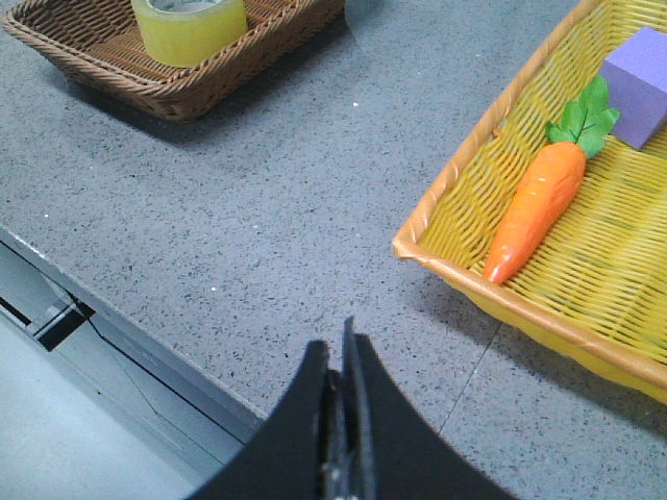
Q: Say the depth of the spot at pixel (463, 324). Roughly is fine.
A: approx. 0.34 meters
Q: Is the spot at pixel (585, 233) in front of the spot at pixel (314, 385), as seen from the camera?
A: no
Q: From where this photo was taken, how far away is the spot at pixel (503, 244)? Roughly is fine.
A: approx. 0.34 meters
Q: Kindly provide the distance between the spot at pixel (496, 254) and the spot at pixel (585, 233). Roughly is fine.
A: approx. 0.08 meters
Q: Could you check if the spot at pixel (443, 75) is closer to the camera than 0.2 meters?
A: no
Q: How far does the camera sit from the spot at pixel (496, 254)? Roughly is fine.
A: approx. 0.34 meters
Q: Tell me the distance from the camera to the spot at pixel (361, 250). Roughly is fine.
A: approx. 0.38 meters
